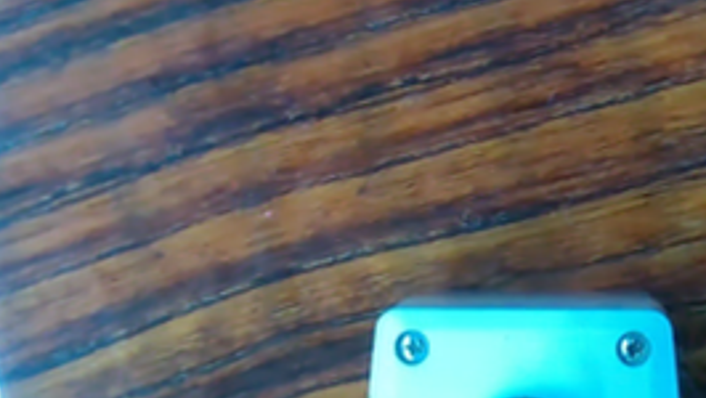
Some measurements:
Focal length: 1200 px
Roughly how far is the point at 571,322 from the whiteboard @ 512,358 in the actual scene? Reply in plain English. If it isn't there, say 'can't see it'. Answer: can't see it
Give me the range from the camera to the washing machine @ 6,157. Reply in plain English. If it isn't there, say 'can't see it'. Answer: can't see it
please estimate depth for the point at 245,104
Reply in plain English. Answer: The depth is 374 mm.
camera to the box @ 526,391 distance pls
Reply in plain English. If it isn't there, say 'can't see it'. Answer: I'd estimate 279 mm.
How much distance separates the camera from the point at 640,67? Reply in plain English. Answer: 350 mm, roughly.
